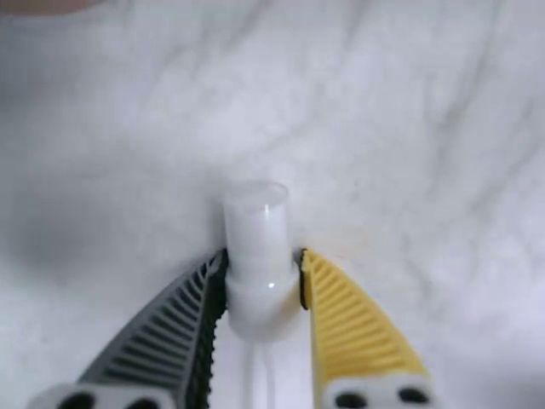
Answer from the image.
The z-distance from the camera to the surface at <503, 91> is 12 cm.
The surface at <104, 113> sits 12 cm from the camera.
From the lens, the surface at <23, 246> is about 14 cm away.
